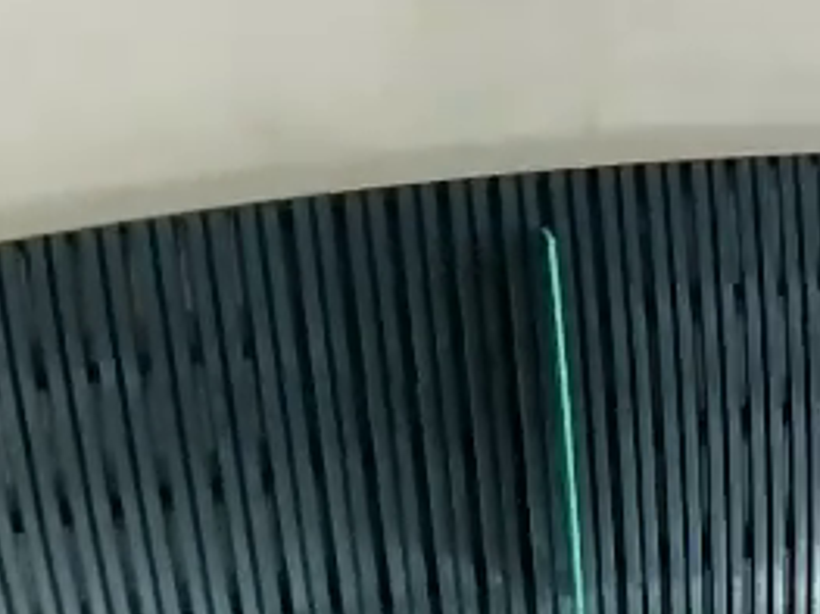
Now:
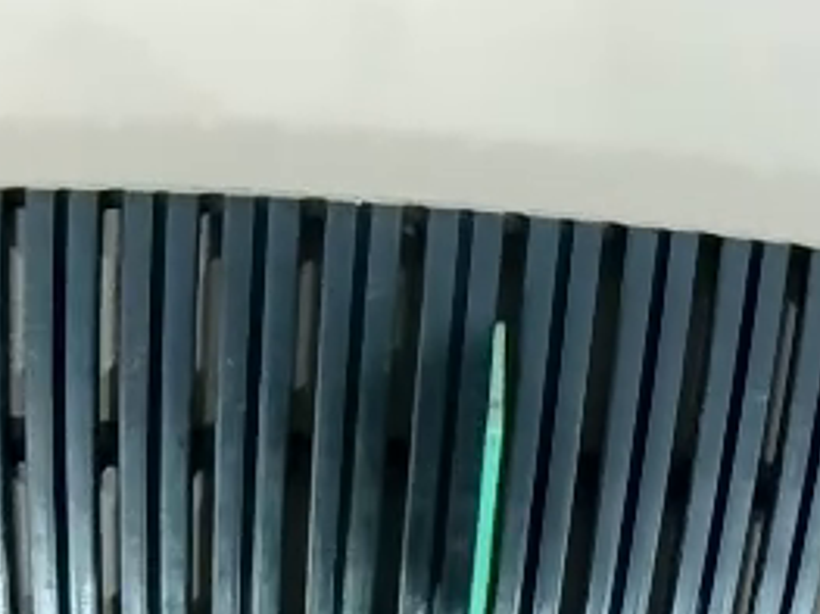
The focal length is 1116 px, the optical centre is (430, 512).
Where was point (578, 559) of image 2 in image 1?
[604, 350]
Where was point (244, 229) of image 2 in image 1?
[409, 203]
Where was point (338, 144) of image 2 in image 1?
[429, 154]
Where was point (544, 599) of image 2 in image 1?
[592, 373]
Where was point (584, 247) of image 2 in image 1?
[575, 182]
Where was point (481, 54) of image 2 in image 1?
[495, 93]
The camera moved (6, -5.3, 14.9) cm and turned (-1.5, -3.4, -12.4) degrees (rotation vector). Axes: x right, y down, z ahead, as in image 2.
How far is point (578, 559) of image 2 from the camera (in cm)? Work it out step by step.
Same point in image 1: (604, 350)
Lens distortion: small
With the camera's turn undone = (604, 350) rotated by (1.5, 3.4, 12.4) degrees = (707, 367)
Shift in y = 367 − 559 = -192 px
Pixels from centre = 367 − 512 = -145 px
Depth = (focal length × move down − pixels from centre × move ahead) ÷ shift = (1116 × (-5.3) − (-145) × 14.9) ÷ (-192) = (-5914.8 − (-2160.5)) ÷ (-192) = -3754.3 ÷ (-192) = 19.6 cm
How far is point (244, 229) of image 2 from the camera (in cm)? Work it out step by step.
Same point in image 1: (409, 203)
Lens distortion: too large to triangulate
Estimated depth ≈ 16.6 cm
